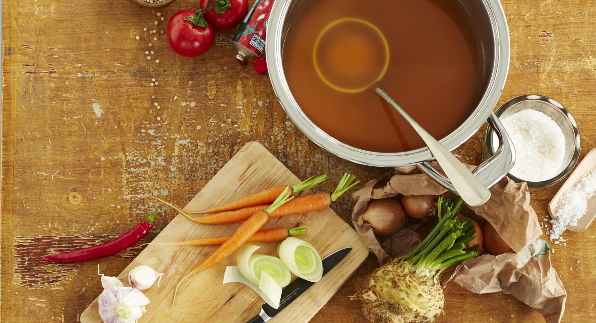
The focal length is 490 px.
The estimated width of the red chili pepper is 15 mm.
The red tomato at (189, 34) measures 57 mm across.
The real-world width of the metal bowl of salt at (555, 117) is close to 104 mm.
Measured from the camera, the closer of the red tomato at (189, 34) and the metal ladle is the metal ladle.
